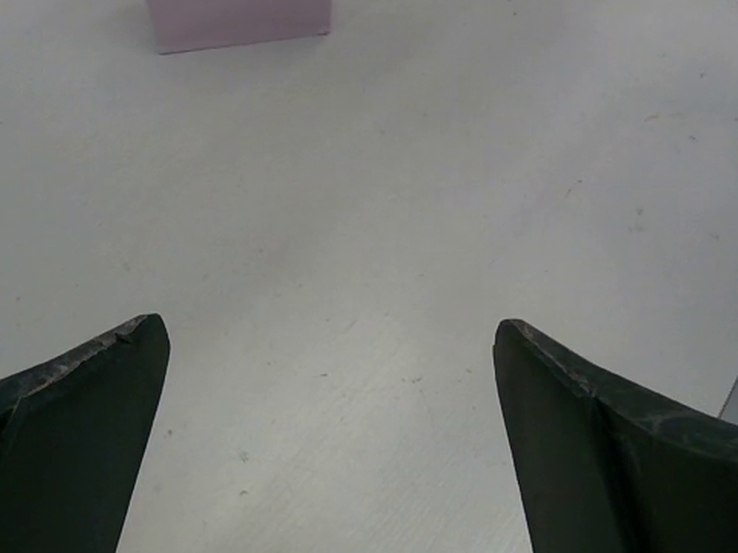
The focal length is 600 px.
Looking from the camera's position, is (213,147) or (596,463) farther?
(213,147)

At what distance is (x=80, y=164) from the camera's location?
1.428 ft

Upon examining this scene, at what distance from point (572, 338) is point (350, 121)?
9.25 inches

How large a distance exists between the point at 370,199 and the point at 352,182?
21mm

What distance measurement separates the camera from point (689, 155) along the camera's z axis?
1.590 feet

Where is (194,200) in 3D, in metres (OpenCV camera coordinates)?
(-0.125, -0.055, 0.427)

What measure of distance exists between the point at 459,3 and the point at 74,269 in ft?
1.37

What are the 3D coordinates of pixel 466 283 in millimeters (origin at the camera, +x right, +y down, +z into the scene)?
(66, 4, 409)

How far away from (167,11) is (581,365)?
47.1cm

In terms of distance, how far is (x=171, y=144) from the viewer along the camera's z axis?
452 millimetres

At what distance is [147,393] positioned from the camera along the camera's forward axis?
137mm

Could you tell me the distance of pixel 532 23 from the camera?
55.7 centimetres

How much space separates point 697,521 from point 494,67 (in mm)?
508

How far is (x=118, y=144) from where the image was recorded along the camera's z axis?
0.45 metres

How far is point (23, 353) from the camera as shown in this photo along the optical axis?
359 millimetres

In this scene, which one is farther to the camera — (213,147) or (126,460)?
(213,147)

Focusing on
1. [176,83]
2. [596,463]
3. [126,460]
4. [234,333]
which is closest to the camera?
[596,463]

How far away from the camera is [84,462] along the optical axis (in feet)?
0.34

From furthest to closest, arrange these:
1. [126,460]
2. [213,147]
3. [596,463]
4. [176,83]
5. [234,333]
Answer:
[176,83] → [213,147] → [234,333] → [126,460] → [596,463]

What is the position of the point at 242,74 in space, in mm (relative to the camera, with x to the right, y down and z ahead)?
(-107, -170, 496)

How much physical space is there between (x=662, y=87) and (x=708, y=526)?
1.793 feet

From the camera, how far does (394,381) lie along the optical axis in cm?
36.9

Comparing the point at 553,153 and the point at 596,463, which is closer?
the point at 596,463
